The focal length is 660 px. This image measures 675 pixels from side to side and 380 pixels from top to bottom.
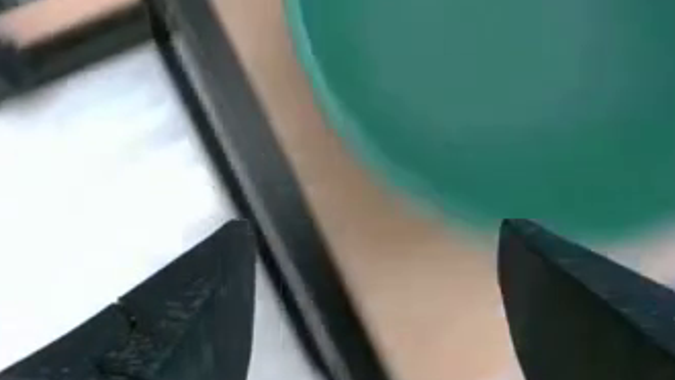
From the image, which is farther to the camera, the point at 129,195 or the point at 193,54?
the point at 129,195

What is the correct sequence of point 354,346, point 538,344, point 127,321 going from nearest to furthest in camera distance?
point 127,321
point 538,344
point 354,346

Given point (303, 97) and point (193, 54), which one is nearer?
point (193, 54)

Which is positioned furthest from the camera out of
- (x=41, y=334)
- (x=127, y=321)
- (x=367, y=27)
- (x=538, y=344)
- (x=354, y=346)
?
(x=41, y=334)

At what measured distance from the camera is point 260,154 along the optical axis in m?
0.192

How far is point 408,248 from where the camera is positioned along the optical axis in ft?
0.777

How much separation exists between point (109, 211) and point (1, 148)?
68 mm

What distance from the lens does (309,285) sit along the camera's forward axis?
7.56 inches

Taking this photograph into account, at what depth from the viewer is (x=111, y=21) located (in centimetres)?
35.7

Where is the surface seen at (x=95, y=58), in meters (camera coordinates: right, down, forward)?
(-0.136, -0.074, 0.361)

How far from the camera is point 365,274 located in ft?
0.766

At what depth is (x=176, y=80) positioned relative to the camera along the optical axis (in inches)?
14.74

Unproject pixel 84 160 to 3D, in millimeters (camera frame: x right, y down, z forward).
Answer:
(-141, -17, 364)

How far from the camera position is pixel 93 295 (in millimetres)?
359

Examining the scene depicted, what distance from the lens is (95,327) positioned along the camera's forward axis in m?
0.069

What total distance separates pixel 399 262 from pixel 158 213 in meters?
0.181

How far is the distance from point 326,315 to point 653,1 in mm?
155

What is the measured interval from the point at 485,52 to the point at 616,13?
48mm

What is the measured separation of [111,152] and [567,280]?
0.324m

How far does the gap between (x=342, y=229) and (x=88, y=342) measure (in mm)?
169

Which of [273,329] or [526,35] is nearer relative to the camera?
[526,35]

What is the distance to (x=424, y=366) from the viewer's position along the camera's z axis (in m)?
0.234

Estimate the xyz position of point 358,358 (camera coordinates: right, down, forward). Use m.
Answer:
(0.006, 0.048, 0.193)
